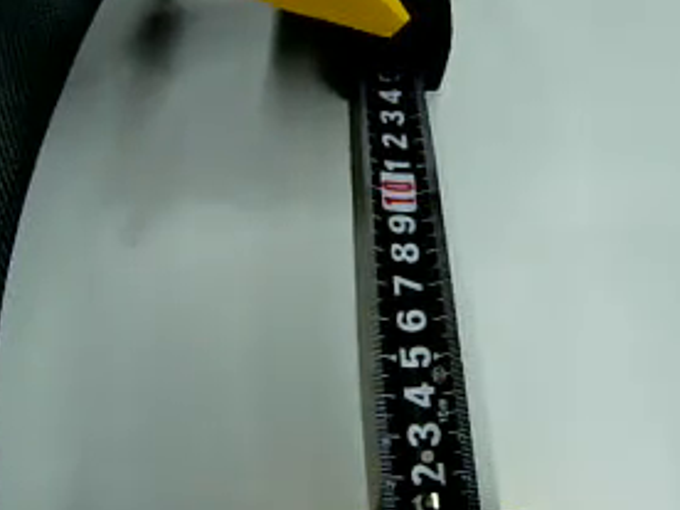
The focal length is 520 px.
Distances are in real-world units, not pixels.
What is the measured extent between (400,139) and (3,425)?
170 millimetres

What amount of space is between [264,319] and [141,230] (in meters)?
0.057

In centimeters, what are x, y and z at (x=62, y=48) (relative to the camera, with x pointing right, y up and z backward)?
(-16.3, 11.5, -25.2)

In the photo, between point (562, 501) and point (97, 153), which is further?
point (97, 153)

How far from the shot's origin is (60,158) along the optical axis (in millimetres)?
193

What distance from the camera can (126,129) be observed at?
19.0cm

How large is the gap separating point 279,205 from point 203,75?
0.072m

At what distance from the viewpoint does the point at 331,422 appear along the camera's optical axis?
0.134 metres

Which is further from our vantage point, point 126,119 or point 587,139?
point 126,119

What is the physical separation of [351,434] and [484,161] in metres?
0.091

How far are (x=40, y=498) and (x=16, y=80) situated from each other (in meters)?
0.199

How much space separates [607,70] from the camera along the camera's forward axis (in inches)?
6.34

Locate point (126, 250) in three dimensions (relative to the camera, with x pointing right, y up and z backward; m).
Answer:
(-0.073, 0.002, -0.168)

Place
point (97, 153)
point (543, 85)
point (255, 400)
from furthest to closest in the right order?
point (97, 153) → point (543, 85) → point (255, 400)

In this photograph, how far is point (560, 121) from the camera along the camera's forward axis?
15.6 centimetres

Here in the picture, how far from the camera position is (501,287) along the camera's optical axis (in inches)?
5.48

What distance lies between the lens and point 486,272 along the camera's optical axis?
0.142 meters

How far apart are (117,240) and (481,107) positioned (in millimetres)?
132

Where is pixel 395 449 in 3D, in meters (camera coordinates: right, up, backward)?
(0.011, -0.044, -0.112)

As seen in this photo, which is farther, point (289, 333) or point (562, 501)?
point (289, 333)

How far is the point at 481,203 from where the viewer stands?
15.0 centimetres

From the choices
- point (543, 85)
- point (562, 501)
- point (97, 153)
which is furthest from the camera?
point (97, 153)

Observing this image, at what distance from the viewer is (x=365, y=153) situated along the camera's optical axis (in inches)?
6.13
